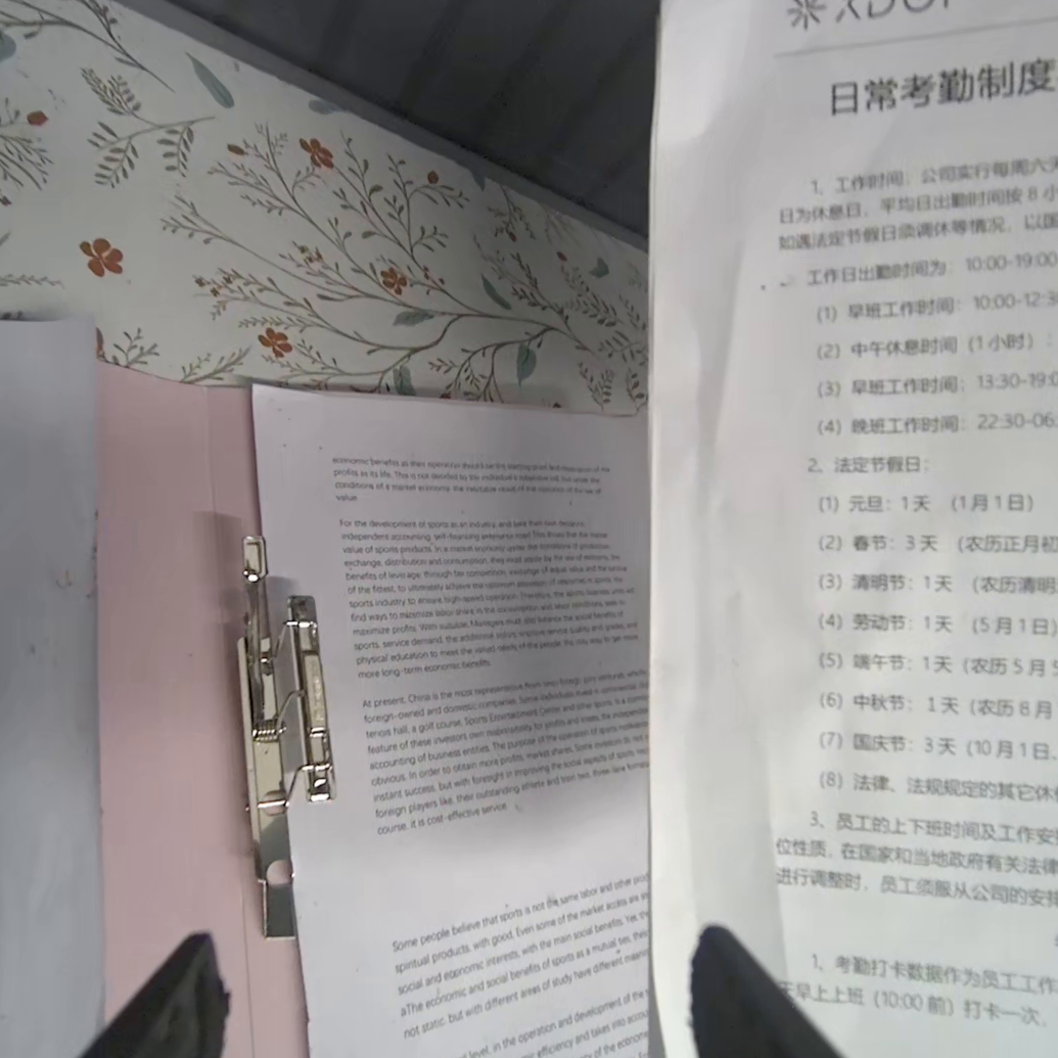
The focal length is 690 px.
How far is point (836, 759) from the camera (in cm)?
18.6
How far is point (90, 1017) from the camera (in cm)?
20.0
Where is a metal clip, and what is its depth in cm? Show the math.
Location: (260, 675)
Edges: (247, 738), (330, 732)
Size in the image = √((330 - 247)² + (738 - 732)²) = 83 px
Real size ≈ 2.9 cm
Depth = focal length × real size / size in the image = 690 × 2.9 / 83 = 24.1 cm
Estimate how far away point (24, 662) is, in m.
0.218
